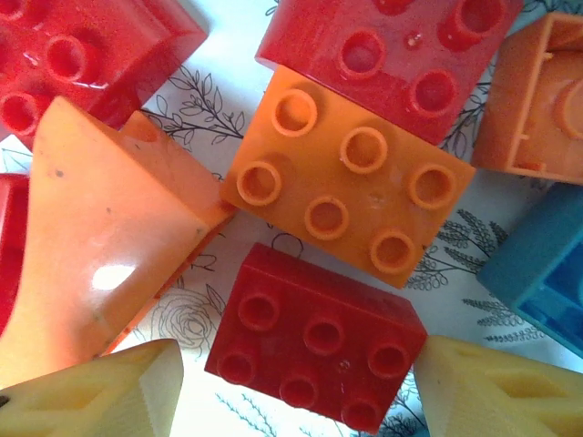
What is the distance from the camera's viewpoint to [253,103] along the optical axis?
94 mm

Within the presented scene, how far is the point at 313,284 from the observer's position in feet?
0.282

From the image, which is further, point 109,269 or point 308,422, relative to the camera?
point 308,422

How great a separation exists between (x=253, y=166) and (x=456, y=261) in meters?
0.064

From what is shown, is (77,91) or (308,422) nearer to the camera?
(77,91)

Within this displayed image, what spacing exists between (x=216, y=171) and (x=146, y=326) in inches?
2.12

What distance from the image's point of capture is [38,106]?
0.076 metres

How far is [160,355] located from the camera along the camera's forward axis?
0.081 m

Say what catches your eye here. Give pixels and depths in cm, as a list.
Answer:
- worktop (219,82): 9.3 cm
- orange lego (351,174): 7.6 cm
- dark red lego (319,332): 8.4 cm

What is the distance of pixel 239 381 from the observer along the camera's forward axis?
0.279 ft

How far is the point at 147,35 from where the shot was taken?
0.077 metres

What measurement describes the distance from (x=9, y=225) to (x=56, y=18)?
45mm

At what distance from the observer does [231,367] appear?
0.284ft

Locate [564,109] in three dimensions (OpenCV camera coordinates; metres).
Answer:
(0.056, -0.022, 0.073)

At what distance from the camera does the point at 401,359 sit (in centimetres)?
8.4

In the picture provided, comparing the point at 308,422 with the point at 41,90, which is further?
the point at 308,422

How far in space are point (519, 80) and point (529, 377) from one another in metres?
0.061

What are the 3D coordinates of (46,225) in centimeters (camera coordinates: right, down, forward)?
(-4.9, 0.1, 7.0)
